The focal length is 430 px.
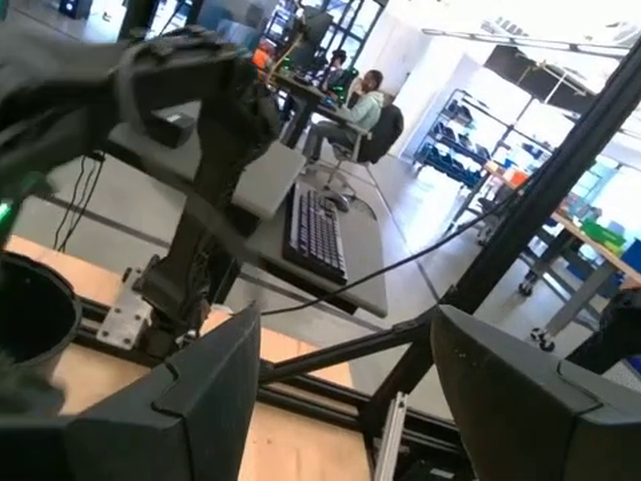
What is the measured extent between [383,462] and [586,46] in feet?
14.513

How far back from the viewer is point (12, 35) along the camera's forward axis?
0.716 ft

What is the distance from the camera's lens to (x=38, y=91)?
20.2 cm

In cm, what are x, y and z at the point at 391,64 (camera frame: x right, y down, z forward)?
(82.9, -204.6, 508.8)

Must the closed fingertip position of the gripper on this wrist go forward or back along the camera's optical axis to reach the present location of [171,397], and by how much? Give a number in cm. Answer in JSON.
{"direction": "back", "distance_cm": 4.8}

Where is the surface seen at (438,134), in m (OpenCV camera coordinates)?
(1.368, -1.231, 5.086)

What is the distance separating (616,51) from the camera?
3658 mm

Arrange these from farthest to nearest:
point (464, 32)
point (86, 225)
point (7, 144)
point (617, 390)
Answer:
point (464, 32) → point (86, 225) → point (7, 144) → point (617, 390)

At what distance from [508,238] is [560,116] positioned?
4.902 meters

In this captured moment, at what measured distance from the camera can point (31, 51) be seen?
21.5 centimetres

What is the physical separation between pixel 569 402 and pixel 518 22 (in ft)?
17.444

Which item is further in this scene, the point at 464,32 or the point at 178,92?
the point at 464,32

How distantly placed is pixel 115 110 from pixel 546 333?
13.255 feet

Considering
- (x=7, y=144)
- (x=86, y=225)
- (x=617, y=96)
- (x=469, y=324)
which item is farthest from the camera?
(x=86, y=225)

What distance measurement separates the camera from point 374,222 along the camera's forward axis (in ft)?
4.702

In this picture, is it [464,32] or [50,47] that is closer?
[50,47]

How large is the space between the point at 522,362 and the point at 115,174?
2995 millimetres

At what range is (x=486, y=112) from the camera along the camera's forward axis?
16.009 ft

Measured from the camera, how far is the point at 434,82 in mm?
5088

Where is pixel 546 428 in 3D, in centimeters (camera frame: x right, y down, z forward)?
(3.3, 2.7, 6.4)

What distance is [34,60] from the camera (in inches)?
8.27

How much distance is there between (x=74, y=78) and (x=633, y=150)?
5601 millimetres

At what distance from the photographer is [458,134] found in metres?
5.064

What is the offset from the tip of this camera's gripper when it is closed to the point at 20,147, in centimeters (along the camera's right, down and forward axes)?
(-14.8, -6.4, 8.9)

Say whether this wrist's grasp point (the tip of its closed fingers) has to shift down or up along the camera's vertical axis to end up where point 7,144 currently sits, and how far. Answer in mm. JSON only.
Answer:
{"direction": "up", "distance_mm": 65}

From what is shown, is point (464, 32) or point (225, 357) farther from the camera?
point (464, 32)

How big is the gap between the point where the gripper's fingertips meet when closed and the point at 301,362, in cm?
54.8
